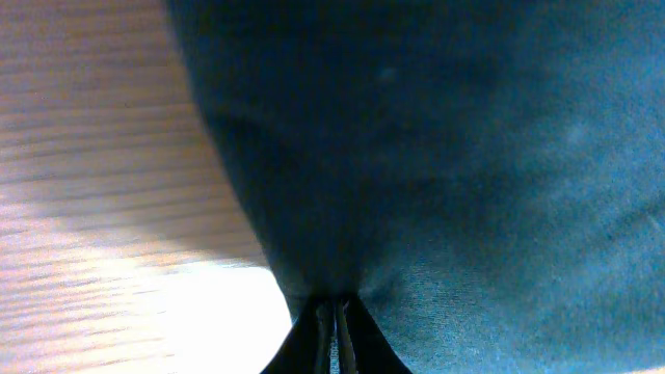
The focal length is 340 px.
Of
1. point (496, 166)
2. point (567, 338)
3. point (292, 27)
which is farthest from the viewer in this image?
point (567, 338)

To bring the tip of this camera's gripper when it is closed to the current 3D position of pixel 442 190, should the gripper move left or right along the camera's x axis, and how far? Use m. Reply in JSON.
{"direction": "right", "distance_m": 0.029}

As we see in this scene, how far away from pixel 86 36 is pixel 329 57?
4.9 centimetres

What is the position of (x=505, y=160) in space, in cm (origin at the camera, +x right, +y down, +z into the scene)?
(4.3, -0.7, 8.6)

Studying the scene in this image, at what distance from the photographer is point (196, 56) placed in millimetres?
69

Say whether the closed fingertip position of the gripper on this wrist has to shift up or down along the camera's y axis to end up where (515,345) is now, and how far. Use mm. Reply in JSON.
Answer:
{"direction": "down", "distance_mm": 20}

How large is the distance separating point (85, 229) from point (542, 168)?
118mm

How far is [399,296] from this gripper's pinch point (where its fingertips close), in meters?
0.020

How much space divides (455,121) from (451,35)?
0.019 metres

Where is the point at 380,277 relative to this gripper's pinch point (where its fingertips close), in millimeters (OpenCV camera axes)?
(14, -8, 1)

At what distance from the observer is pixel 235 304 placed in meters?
0.100

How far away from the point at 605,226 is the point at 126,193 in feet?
0.435

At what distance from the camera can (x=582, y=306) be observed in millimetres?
112

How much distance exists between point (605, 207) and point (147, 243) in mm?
127

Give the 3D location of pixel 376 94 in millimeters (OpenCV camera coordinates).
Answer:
(9, -21, 74)

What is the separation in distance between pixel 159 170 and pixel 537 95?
92mm

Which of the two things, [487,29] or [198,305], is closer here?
[487,29]

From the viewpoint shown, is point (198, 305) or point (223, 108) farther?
point (198, 305)

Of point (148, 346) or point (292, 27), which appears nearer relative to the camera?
point (292, 27)

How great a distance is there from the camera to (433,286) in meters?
0.100

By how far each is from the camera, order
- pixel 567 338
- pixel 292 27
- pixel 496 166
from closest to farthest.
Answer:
pixel 292 27
pixel 496 166
pixel 567 338

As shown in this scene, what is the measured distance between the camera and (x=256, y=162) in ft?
0.262

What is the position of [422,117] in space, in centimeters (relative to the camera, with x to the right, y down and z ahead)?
(2.0, -1.6, 7.8)

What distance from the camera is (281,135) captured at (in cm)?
7.7

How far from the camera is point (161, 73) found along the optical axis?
7.1 centimetres

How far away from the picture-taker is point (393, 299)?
10.0 centimetres

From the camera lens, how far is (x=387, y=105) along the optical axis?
76 millimetres
